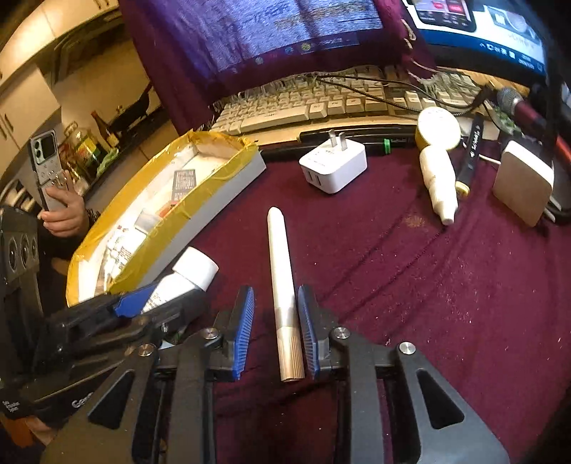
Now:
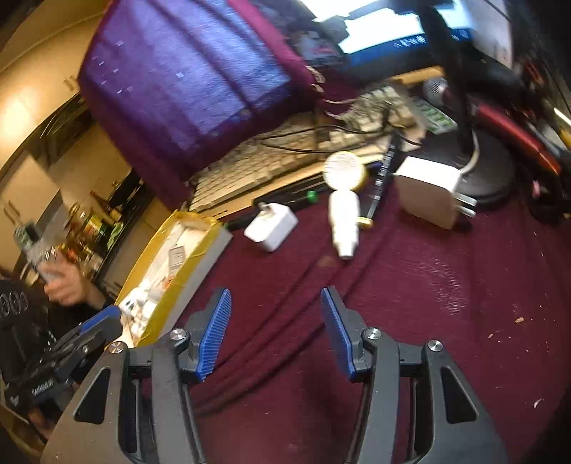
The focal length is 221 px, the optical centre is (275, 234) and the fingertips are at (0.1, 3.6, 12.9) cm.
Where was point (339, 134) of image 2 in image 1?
[417, 96]
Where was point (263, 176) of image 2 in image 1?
[318, 111]
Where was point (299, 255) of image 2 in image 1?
[373, 206]
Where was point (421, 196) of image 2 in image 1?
[520, 183]
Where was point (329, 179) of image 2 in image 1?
[421, 131]
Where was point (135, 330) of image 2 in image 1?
[109, 268]
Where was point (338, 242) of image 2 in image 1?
[441, 201]
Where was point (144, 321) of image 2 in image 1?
[124, 256]
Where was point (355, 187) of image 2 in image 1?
[451, 150]
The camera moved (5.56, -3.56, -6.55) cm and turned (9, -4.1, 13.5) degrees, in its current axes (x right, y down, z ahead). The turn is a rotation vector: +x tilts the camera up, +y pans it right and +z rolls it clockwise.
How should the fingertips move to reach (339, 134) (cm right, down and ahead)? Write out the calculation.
Same point in image 1: (417, 96)
Lens distortion: too large to triangulate
Depth ~ 26.2 cm
Right of the camera ~ 8.4 cm
Down from the camera ~ -13.2 cm
From the fingertips = (right, down, depth) - fingertips = (8.4, -13.2, 26.2) - (0.1, 3.6, 12.9) = (8.3, -16.8, 13.3) cm
If I closed now, would that point be between the fingertips? no
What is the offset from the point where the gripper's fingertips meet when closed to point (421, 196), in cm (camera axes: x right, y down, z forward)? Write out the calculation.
Same point in image 1: (520, 183)
Lens distortion: too large to triangulate
Depth ~ 13.5 cm
Right of the camera ~ 10.8 cm
Down from the camera ~ -2.8 cm
From the fingertips = (right, down, depth) - fingertips = (10.8, -2.8, 13.5) - (0.1, 3.6, 12.9) = (10.7, -6.4, 0.6) cm
If I closed now, would that point be between the fingertips? no
